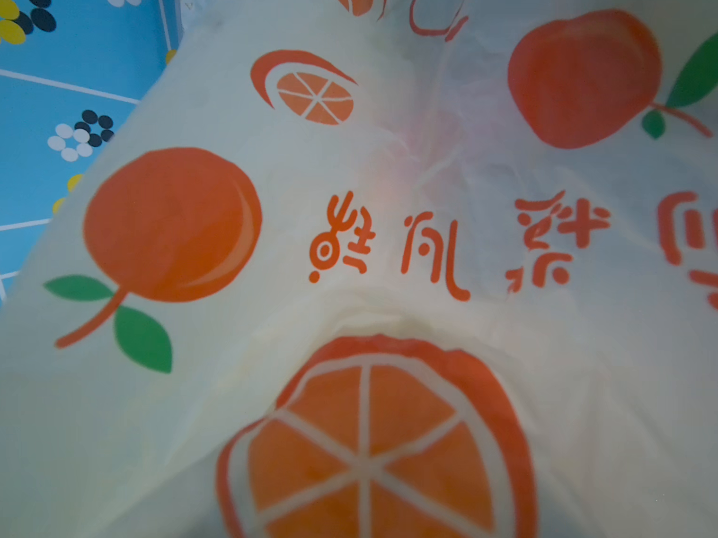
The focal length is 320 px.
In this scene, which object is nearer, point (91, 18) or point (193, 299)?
point (193, 299)

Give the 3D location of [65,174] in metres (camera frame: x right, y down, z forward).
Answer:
(-0.333, -0.101, 0.382)

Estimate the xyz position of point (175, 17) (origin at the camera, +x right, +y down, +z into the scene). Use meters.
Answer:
(-0.224, -0.291, 0.402)

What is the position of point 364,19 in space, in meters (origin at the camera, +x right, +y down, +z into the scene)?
(0.003, -0.119, 0.159)

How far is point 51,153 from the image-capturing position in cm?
36.8

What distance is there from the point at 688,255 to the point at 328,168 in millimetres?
123

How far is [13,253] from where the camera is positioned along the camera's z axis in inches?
14.78

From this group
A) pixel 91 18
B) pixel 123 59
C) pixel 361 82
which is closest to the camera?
pixel 361 82

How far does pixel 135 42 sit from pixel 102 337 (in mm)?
430

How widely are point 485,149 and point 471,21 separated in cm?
6.0

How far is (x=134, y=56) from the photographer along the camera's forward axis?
389 millimetres

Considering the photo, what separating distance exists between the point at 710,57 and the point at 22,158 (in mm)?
526

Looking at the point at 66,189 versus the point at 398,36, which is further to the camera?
the point at 66,189

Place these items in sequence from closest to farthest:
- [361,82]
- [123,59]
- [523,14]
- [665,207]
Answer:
[665,207]
[523,14]
[361,82]
[123,59]

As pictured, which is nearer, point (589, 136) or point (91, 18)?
point (589, 136)

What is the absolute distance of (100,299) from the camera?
0.107 m

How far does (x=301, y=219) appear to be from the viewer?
127 mm

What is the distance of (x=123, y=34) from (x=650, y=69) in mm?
494

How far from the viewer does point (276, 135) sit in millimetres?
140

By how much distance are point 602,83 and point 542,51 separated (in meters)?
0.025

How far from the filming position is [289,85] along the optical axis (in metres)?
0.150

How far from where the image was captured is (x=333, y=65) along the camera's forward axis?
15.6cm

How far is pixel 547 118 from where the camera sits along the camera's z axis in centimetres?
11.2
